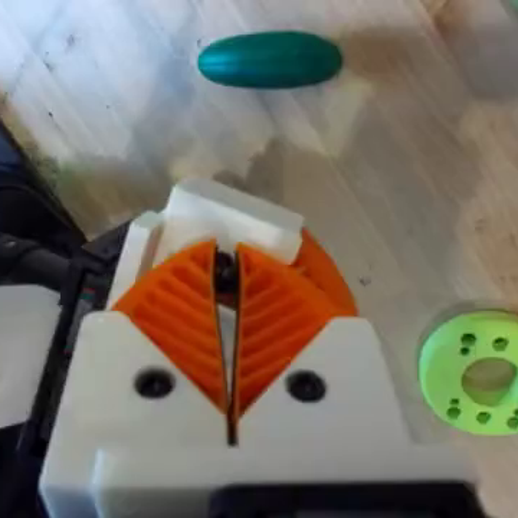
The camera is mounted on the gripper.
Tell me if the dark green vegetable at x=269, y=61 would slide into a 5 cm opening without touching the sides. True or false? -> true
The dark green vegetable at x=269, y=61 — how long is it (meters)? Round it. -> around 0.09 m
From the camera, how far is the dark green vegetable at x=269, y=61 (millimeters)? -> 318 mm or so.
